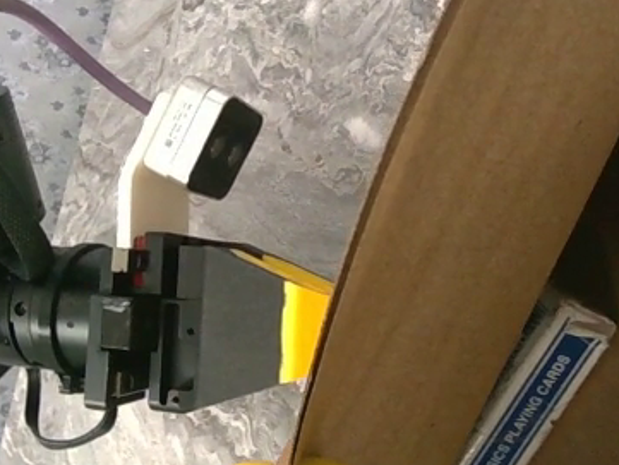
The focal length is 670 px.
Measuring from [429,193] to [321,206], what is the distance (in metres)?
0.282

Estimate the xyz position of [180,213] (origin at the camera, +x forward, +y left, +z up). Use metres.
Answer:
(0.282, 0.055, 0.008)

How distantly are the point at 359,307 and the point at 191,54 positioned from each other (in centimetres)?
48.9

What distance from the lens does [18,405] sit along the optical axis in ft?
2.094

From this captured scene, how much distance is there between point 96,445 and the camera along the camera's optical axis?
1.618 feet

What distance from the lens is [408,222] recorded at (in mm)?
84

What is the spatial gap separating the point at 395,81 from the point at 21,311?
0.210m

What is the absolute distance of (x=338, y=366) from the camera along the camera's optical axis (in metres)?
0.086

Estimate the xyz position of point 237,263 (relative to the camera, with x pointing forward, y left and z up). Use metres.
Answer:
(0.235, 0.026, -0.011)

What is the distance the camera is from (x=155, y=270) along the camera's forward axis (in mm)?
246

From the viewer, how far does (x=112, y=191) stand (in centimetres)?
59.1

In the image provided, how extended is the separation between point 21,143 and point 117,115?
370mm

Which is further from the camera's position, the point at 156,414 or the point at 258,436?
the point at 156,414

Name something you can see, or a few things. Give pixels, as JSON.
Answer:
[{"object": "blue playing-card pack", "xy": [523, 404]}]

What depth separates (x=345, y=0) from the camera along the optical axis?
0.396m

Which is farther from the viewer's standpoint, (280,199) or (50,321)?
(280,199)

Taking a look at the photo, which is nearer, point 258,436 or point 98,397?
point 98,397

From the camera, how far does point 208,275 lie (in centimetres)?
23.6
